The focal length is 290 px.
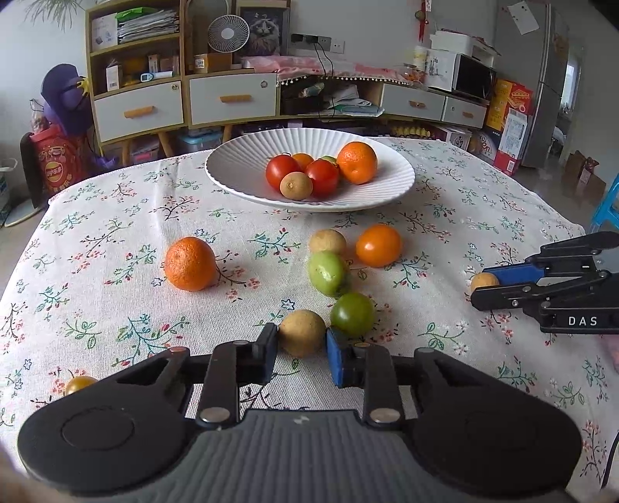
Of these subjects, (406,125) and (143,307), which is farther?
(406,125)

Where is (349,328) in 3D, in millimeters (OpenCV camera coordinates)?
(27, 36, 157)

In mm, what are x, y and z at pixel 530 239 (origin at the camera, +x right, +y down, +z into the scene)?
(284, -32, 273)

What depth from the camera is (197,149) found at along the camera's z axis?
1096 mm

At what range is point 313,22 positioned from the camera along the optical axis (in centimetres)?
107.1

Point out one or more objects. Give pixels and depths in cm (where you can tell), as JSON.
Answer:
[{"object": "mandarin", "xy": [357, 163], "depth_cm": 26.0}, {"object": "light green fruit", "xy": [328, 273], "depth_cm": 18.1}, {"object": "dark green tomato", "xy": [353, 314], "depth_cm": 15.8}, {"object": "white ribbed plate", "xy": [240, 174], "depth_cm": 27.6}, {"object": "small yellow tomato", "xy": [79, 384]}, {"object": "brown longan", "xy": [302, 332], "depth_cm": 14.9}]

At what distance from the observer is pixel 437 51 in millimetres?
1224

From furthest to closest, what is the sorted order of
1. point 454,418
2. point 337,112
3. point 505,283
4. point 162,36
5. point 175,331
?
1. point 337,112
2. point 162,36
3. point 505,283
4. point 175,331
5. point 454,418

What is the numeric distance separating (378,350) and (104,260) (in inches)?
8.90

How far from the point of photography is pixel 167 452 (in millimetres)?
42

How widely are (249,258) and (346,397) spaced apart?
12.7 cm

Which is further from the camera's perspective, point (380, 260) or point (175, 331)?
point (380, 260)

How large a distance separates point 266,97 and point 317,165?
989mm

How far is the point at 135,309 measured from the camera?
174mm

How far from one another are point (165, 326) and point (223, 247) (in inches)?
3.36

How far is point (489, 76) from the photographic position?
1.265 m

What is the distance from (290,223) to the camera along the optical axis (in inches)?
9.93

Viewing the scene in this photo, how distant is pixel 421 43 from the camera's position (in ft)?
4.174
